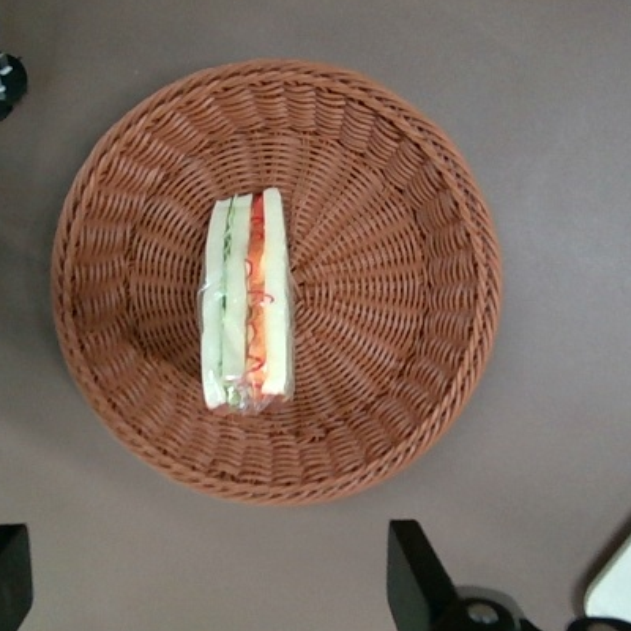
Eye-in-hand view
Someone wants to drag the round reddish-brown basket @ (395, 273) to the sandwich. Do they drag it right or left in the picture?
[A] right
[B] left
[B] left
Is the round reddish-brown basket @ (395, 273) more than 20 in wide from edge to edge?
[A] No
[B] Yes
[A] No
